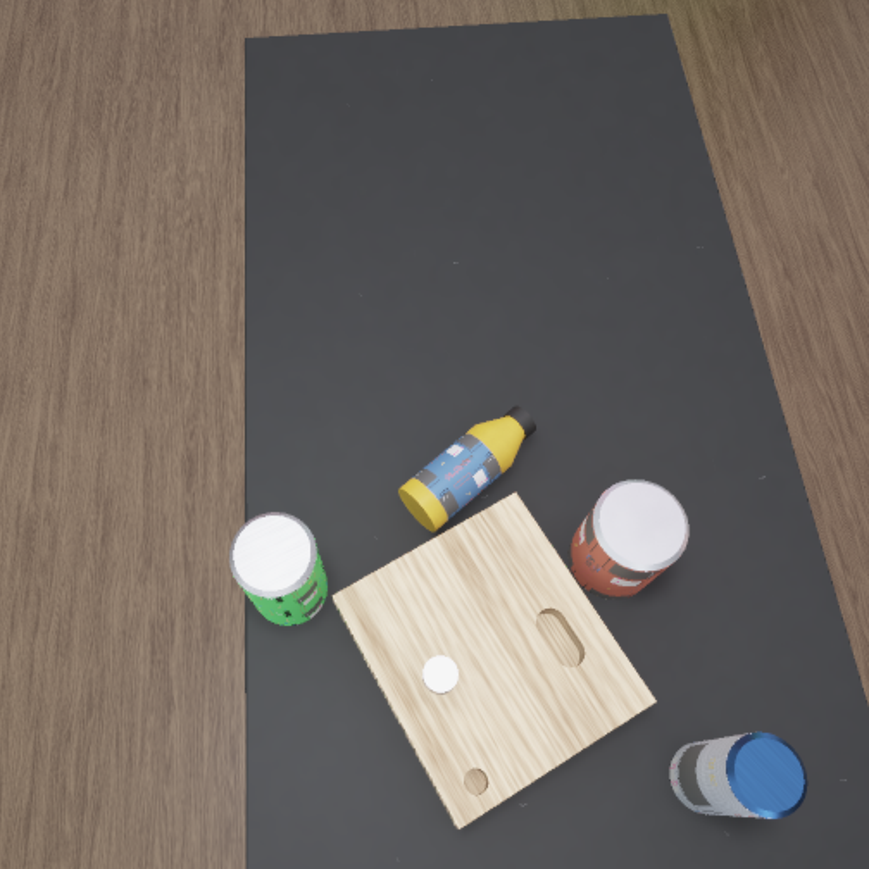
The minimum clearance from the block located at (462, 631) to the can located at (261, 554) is 0.9 centimetres.
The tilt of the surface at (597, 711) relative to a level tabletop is 0 degrees.
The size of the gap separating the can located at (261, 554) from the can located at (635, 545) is 21.5 centimetres.
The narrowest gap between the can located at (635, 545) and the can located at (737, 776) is 12.5 centimetres.
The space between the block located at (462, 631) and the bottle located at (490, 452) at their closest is 0.8 centimetres.
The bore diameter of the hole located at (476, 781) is 1.9 centimetres.
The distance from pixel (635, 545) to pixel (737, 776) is 17.0 centimetres.
